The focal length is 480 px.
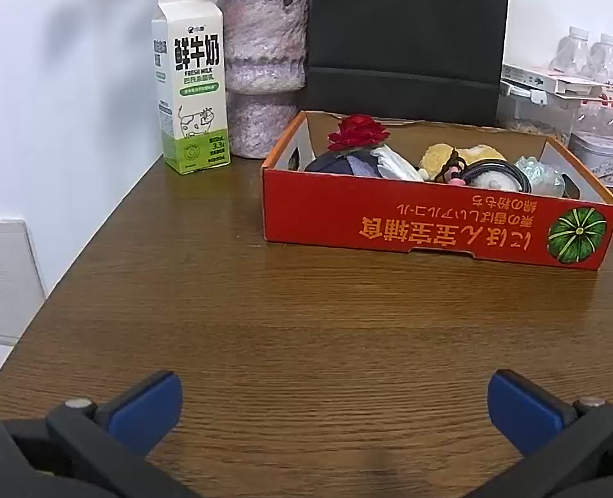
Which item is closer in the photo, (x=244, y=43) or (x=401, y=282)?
(x=401, y=282)

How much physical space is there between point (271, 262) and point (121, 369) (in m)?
0.165

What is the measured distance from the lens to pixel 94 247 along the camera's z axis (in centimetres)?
43.3

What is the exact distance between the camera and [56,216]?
0.829 meters

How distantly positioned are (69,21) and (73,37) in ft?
0.098

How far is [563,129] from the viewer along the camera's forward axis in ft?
1.954

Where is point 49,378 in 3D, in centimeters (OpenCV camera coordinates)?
(-17.3, 8.5, 28.1)

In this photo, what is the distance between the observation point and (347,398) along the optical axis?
27.6 centimetres

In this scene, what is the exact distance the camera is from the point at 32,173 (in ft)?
2.583

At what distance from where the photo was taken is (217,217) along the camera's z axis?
0.487m

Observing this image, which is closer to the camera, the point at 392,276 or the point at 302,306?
the point at 302,306

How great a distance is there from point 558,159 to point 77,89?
0.736 metres

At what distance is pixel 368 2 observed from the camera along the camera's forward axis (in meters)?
0.545

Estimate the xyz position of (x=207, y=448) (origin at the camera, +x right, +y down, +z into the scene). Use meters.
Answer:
(-0.055, 0.108, 0.242)

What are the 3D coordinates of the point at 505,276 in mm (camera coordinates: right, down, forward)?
(173, 24, 392)

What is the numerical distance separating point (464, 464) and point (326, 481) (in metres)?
0.075

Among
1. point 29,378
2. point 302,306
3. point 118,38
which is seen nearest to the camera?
point 29,378

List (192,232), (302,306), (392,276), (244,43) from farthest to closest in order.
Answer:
1. (244,43)
2. (192,232)
3. (392,276)
4. (302,306)

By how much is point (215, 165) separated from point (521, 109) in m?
0.416

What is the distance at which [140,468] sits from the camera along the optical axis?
0.070m

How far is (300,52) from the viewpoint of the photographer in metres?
0.581

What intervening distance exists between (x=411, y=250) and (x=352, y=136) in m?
0.133

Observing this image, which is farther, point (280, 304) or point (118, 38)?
point (118, 38)
